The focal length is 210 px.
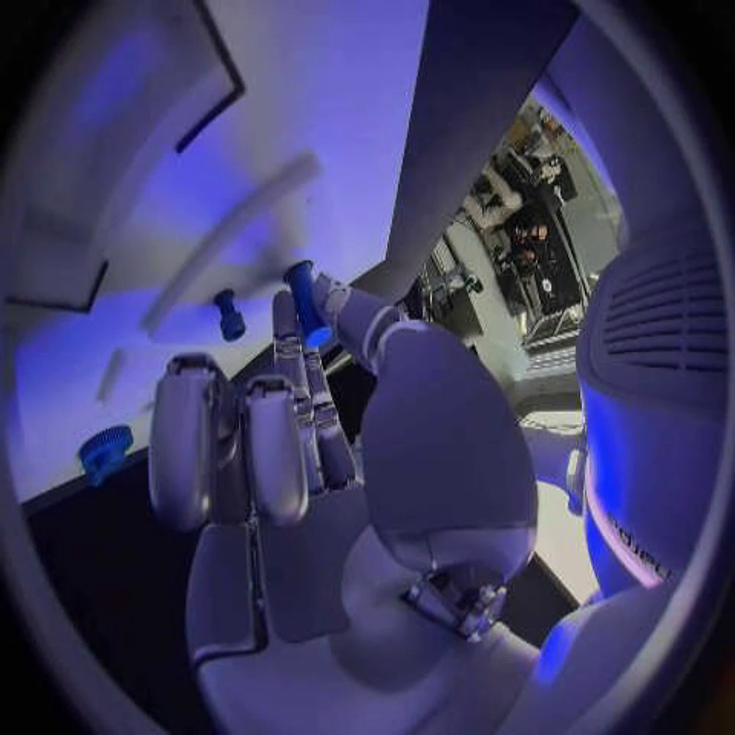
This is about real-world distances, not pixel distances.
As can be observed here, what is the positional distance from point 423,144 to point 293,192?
3.32 inches

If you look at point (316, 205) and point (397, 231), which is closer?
point (316, 205)

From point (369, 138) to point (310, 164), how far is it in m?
0.031

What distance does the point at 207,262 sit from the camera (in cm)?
7.1

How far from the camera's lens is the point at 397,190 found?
127 millimetres

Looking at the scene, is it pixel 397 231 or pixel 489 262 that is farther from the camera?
pixel 489 262

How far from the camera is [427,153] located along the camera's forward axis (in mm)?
106

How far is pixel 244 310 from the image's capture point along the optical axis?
0.125 metres

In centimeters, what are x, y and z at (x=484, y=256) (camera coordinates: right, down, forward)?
(163.2, -118.0, 238.0)

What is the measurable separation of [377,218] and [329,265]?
0.157 ft

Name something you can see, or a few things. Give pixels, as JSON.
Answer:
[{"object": "small blue peg", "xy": [305, 299]}, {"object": "ribbed blue knob", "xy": [103, 450]}]

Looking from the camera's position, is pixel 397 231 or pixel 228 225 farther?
pixel 397 231

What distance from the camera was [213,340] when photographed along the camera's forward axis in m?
0.127

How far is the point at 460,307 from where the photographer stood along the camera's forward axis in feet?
4.506

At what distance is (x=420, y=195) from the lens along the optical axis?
5.89 inches

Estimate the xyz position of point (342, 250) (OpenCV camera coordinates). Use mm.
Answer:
(-17, -72, 152)

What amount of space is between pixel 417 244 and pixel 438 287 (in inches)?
48.37

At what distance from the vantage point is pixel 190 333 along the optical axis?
3.87 inches
